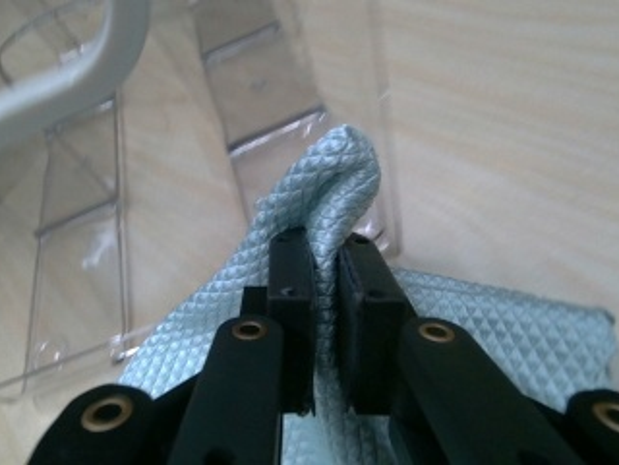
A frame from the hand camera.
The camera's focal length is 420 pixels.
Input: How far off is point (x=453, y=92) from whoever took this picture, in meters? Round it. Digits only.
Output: 0.18
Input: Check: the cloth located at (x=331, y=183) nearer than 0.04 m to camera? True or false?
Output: false
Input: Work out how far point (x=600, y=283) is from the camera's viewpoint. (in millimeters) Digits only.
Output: 127
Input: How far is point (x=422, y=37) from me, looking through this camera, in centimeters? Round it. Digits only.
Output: 21
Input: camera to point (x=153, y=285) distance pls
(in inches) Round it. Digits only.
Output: 6
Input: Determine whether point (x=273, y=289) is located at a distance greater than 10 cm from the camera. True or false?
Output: false
